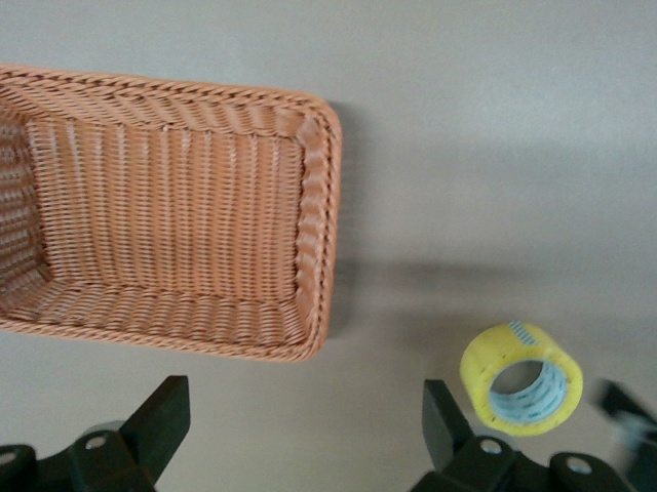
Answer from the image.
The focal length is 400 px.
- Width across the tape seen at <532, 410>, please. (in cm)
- 12.1 cm wide.
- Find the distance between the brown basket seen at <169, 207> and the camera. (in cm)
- The depth is 40.7 cm.
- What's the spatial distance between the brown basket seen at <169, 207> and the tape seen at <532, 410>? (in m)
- About 0.444 m.
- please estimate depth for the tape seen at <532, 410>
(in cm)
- Close to 43.1 cm.
